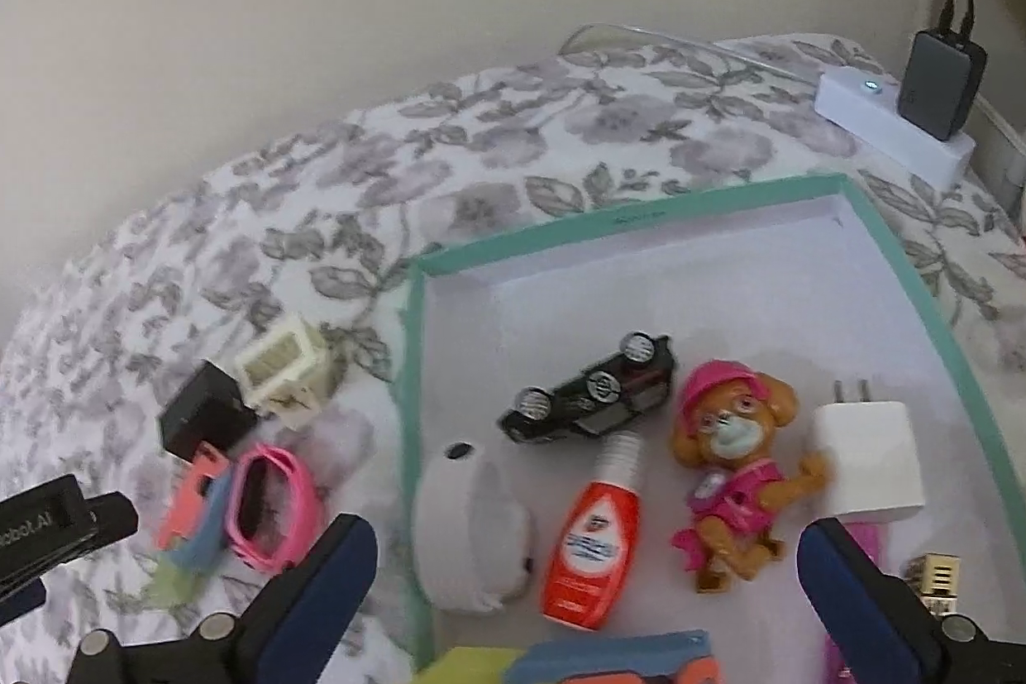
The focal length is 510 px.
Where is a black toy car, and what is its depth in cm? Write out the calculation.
Pixel: (626, 385)
Edge pixels: (513, 439), (672, 355)
Apparent size = √((672 - 513)² + (439 - 355)²) = 180 px
Real size ≈ 6.8 cm
Depth = focal length · real size / apparent size = 510 · 6.8 / 180 = 19.3 cm
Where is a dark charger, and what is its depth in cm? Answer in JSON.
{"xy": [943, 72], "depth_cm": 20.5}
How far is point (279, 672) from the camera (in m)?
0.061
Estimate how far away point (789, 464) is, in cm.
18.9
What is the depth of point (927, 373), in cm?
19.6
